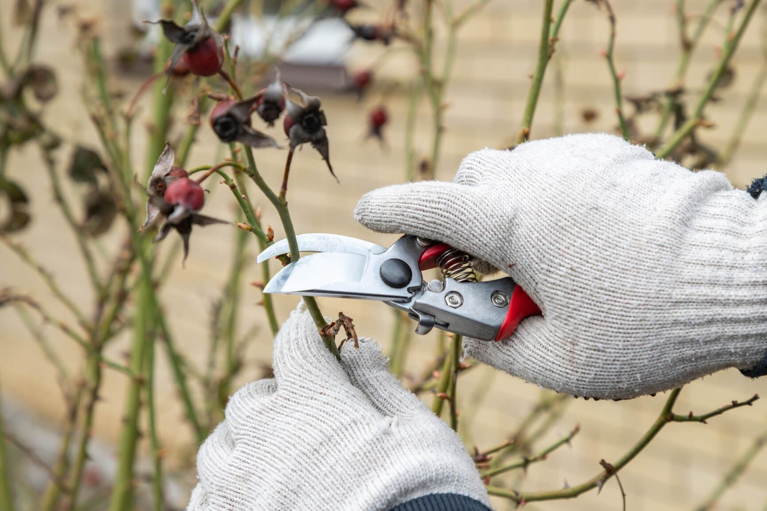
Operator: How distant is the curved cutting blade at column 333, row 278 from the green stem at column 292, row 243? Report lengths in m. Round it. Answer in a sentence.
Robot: Measured in 3D, the distance from the green stem at column 292, row 243 to the curved cutting blade at column 333, row 278 is 0.04 m.
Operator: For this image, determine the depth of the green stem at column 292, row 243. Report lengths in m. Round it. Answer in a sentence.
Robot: In camera coordinates, the green stem at column 292, row 243 has a depth of 0.48 m.
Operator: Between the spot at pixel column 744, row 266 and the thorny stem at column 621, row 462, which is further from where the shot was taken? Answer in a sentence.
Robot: Of the thorny stem at column 621, row 462 and the spot at pixel column 744, row 266, the camera is farther from the thorny stem at column 621, row 462.
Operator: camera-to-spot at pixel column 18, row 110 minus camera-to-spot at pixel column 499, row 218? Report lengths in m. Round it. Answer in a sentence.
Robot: The range offset of the spot at pixel column 18, row 110 beyond the spot at pixel column 499, row 218 is 0.26 m.
